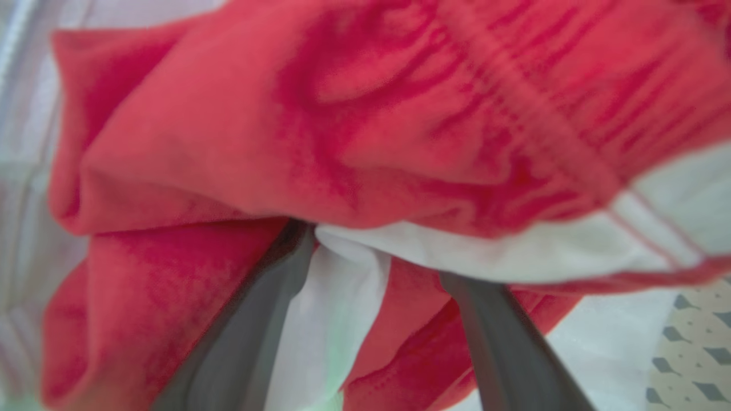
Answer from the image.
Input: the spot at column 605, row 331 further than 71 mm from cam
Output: yes
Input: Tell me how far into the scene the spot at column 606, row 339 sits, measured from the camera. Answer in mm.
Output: 121 mm from the camera.
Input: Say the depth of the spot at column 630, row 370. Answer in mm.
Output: It's 116 mm away.
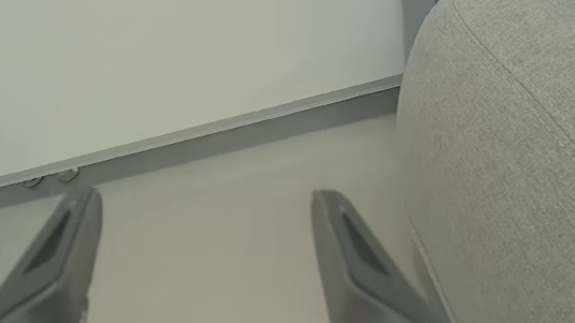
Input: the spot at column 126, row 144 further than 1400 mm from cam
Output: no
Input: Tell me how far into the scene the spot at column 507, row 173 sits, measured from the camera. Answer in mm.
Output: 323 mm from the camera.
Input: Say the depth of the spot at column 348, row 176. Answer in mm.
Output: It's 754 mm away.
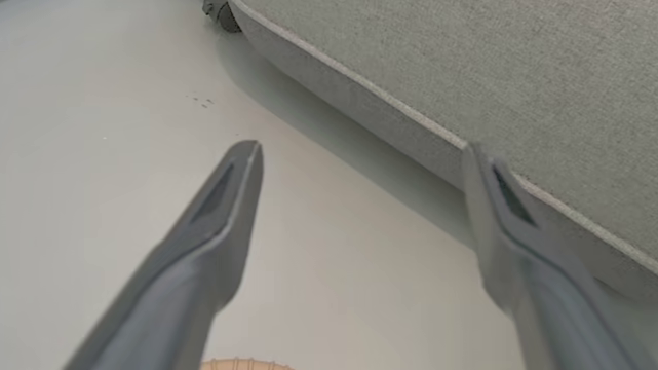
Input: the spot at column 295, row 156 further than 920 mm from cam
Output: no
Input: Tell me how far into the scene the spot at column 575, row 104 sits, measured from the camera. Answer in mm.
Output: 308 mm from the camera.
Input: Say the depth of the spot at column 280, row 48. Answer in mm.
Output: It's 446 mm away.
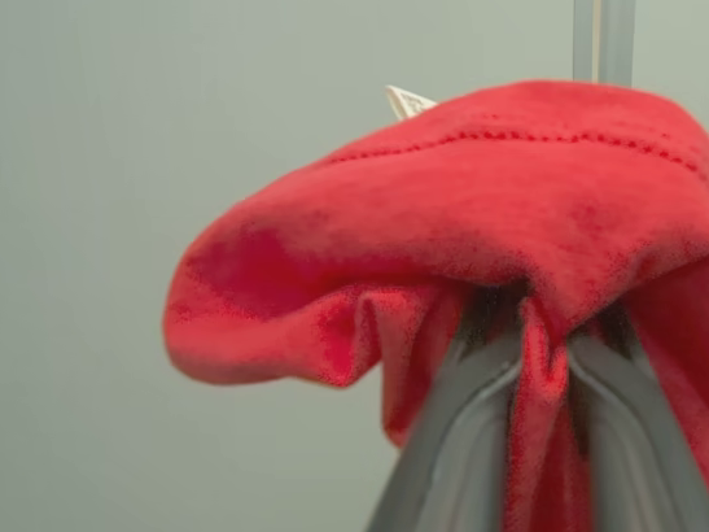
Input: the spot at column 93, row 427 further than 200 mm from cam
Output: yes
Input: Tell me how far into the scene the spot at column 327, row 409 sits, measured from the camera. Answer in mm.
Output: 606 mm from the camera.
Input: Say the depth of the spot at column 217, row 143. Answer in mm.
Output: It's 526 mm away.
